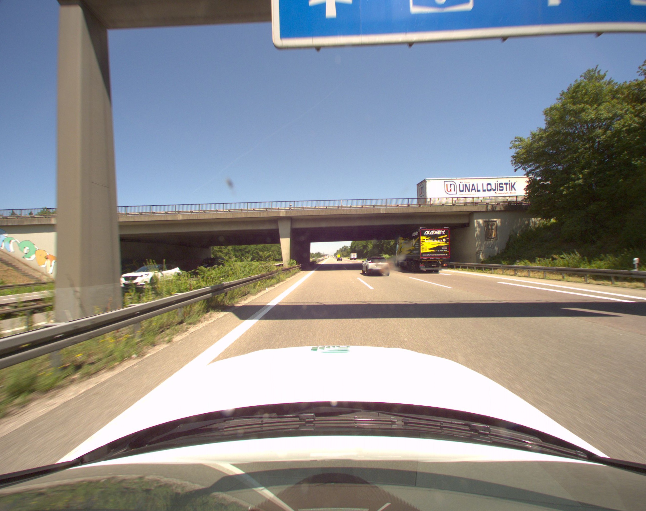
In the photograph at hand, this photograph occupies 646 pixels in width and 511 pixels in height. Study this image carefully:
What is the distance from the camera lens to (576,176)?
60.9ft

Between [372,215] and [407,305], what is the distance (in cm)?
2042

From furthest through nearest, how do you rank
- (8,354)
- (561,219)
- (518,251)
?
(518,251), (561,219), (8,354)

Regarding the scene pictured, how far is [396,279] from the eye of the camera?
1587 cm

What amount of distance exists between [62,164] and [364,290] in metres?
9.79

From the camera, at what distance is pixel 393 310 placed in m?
6.72

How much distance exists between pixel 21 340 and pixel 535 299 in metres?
12.0

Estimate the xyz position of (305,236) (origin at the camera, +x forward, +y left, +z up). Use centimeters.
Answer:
(4078, 365, 288)

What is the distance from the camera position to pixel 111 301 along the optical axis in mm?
5088

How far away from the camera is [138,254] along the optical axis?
3236 cm

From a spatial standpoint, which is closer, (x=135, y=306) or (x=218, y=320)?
(x=135, y=306)

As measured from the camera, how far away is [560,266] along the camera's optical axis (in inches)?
682

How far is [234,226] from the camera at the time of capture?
2643cm

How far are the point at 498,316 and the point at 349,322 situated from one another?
370 centimetres

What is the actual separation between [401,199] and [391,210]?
1729mm

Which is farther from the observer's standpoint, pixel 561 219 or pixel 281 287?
pixel 561 219

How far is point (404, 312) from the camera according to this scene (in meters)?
6.60

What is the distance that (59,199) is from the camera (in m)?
4.53

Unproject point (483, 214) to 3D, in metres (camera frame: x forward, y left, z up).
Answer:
(26.83, -17.29, 4.31)

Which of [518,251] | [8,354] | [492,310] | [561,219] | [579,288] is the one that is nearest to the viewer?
[8,354]

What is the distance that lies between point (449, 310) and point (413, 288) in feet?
15.9

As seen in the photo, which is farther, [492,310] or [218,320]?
[492,310]

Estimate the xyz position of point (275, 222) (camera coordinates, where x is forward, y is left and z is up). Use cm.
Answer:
(2669, 579, 339)
